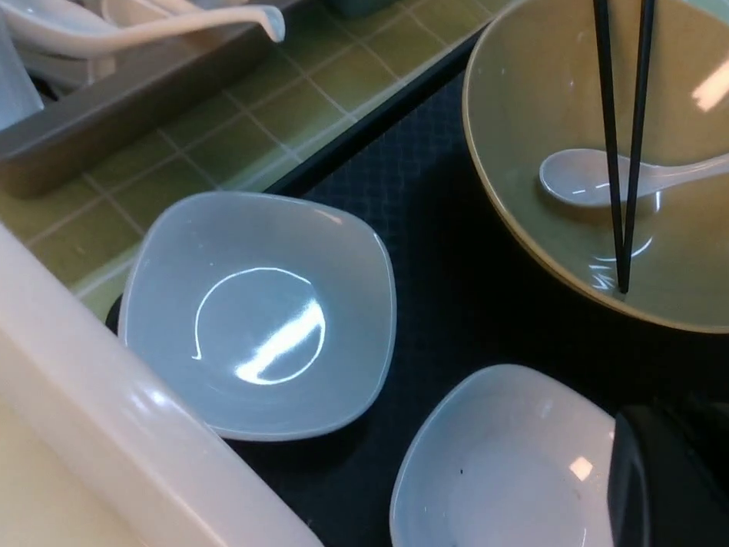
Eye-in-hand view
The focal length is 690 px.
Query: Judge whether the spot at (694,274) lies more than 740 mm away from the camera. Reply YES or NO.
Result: NO
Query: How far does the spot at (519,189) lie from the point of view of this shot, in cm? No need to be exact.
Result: Approximately 41 cm.
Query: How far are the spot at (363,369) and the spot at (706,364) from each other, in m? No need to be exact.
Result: approx 0.21 m
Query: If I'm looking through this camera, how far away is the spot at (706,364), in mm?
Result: Roughly 390 mm from the viewpoint.
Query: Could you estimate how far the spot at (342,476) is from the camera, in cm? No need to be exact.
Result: 33 cm, roughly.
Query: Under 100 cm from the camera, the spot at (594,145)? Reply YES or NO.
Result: YES
